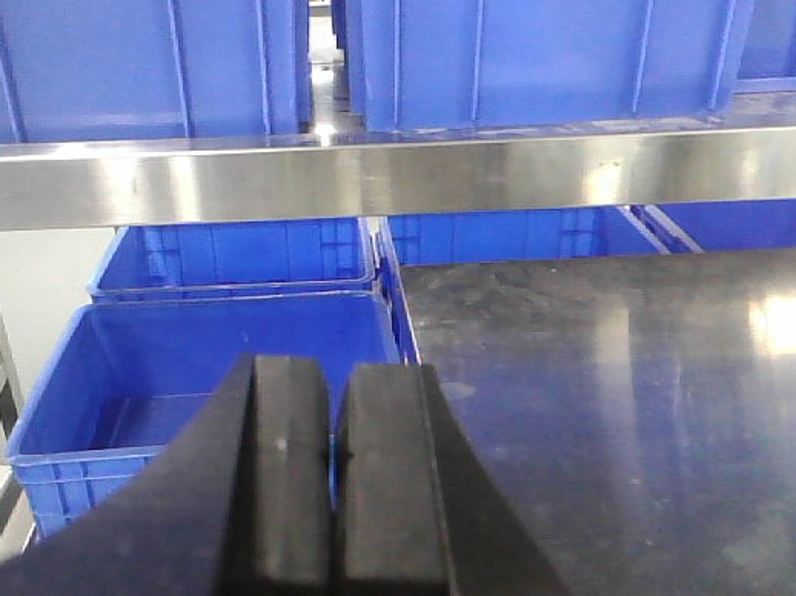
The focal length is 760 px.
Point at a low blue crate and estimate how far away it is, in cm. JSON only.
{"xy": [134, 369], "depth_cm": 108.5}
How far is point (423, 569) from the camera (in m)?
0.07
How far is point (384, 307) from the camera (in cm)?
106.3
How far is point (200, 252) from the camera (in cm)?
136.3
